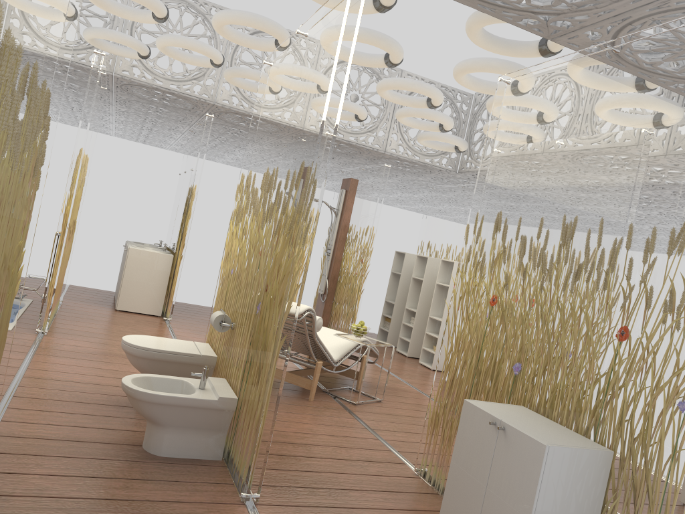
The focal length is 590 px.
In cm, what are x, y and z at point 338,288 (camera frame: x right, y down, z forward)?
(-7, 48, 896)

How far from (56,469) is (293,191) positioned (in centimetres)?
177

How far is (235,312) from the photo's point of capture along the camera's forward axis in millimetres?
3799

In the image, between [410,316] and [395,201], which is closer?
[410,316]

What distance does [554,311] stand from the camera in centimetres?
294

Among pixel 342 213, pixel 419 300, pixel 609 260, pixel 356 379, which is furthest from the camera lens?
pixel 342 213

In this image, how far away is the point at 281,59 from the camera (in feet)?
13.0

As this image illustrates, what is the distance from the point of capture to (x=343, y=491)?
330 cm

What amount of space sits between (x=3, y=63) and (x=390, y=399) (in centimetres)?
479

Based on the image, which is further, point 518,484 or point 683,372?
point 518,484

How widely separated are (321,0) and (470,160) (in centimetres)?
496

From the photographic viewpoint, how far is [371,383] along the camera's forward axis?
20.6ft

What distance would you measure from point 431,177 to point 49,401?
7.41 metres

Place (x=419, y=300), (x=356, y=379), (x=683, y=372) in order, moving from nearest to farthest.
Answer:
1. (x=683, y=372)
2. (x=356, y=379)
3. (x=419, y=300)

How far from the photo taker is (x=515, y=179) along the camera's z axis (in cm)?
344

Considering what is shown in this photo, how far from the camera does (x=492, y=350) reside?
3.33 metres

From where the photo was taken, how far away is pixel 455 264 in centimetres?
780

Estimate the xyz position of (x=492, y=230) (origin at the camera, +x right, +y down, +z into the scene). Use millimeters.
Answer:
(895, -158, 3552)

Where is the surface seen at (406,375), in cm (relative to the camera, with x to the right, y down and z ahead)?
(76, 142, 709)

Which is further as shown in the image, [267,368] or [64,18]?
[267,368]

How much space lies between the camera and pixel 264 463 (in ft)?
9.59

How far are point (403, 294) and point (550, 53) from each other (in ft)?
17.6

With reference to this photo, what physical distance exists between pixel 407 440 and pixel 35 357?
2.93 meters
